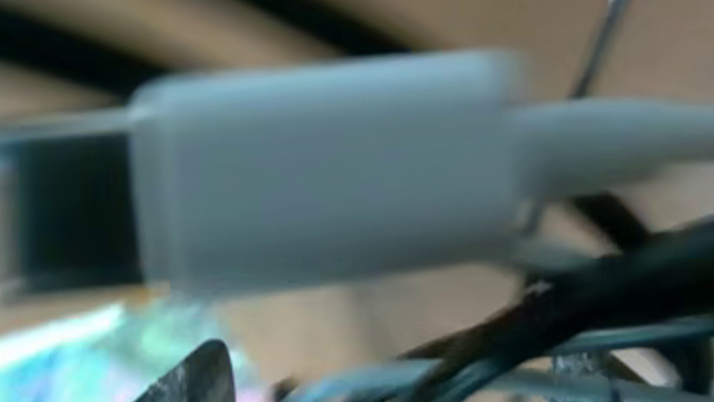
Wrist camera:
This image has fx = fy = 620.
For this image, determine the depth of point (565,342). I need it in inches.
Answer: ~3.3 in.
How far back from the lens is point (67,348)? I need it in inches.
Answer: ~34.0 in.
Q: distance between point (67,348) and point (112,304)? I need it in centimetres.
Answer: ~8.0 cm.
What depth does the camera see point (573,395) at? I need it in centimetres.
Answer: ~8.9 cm.
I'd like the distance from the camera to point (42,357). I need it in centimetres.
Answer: ~85.0 cm.
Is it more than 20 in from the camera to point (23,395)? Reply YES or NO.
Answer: YES.
